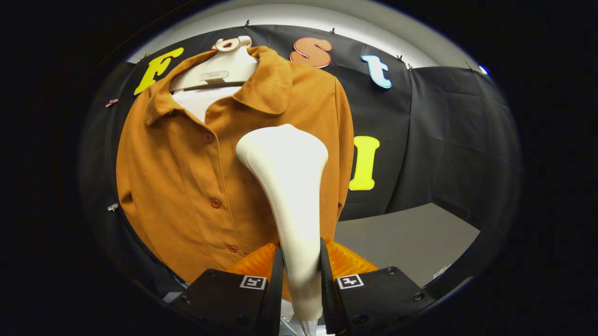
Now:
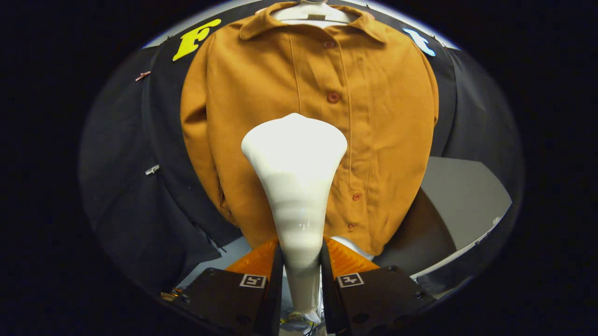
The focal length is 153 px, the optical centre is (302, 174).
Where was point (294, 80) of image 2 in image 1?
[182, 182]
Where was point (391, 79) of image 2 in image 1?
hidden
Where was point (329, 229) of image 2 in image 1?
hidden
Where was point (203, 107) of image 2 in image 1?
[130, 193]
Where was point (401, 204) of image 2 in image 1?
hidden
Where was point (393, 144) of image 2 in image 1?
hidden
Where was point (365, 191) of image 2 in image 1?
hidden
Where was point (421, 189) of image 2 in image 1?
hidden
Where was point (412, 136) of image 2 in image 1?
hidden
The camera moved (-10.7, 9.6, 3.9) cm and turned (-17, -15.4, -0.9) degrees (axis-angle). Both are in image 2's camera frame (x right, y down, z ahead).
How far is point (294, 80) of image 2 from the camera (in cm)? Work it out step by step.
Same point in image 1: (182, 182)
Lens distortion: too large to triangulate
Depth by eye ≈ 16.2 cm
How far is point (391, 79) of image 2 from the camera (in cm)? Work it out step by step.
Same point in image 1: hidden, so can't triangulate
Depth by eye ≈ 14.8 cm
